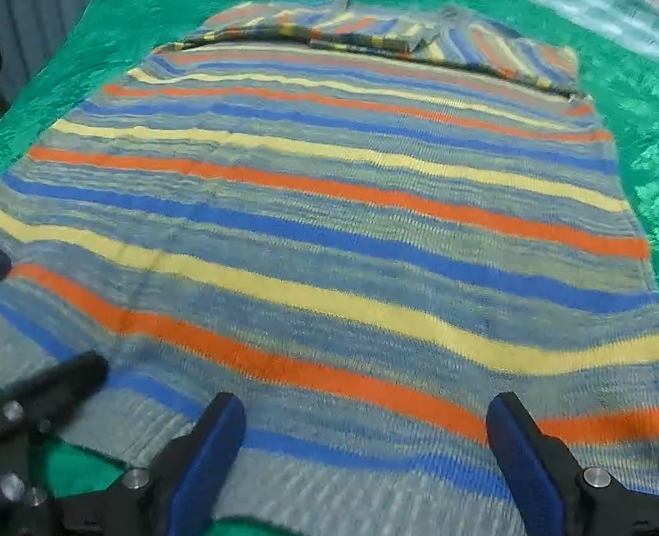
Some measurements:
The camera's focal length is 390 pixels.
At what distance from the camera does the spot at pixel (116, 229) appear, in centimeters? 14.2 centimeters
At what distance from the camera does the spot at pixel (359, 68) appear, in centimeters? 25.1 centimeters
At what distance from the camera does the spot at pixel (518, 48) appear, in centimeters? 30.9 centimeters
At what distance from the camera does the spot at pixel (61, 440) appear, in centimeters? 8.6 centimeters
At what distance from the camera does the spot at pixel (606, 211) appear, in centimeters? 13.3 centimeters
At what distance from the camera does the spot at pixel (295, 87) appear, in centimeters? 22.6 centimeters
